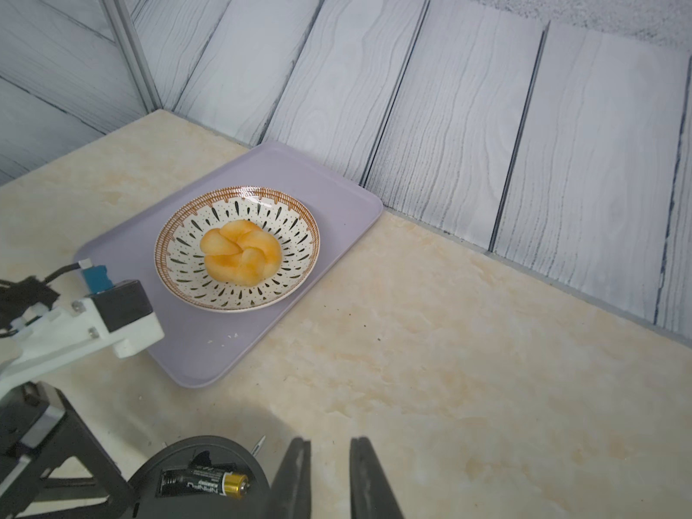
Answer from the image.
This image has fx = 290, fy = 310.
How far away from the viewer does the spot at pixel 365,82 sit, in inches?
It's 16.7in away.
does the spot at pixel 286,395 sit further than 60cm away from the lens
No.
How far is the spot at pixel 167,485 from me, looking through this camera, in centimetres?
The camera is 19.3cm from the spot at pixel 167,485.
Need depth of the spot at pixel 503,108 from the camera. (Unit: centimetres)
About 38.1cm from the camera.
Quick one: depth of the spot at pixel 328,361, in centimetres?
Somewhere near 31.8cm.
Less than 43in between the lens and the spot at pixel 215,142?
Yes.
